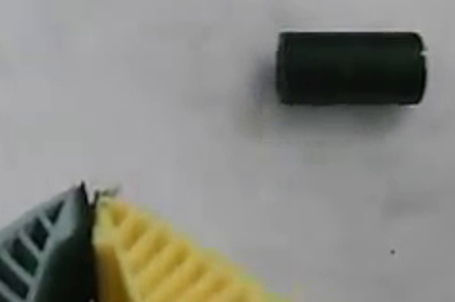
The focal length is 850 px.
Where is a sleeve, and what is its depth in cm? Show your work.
Position in the image: (350, 68)
Edge pixels: (274, 68), (427, 70)
Apparent span = sqrt((427 - 274)^2 + (70 - 68)^2) = 153 px
Actual span: about 3.9 cm
Depth = focal length * actual span / apparent span = 850 * 3.9 / 153 = 21.7 cm
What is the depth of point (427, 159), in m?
0.227
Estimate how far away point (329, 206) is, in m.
0.224
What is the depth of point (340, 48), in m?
0.219
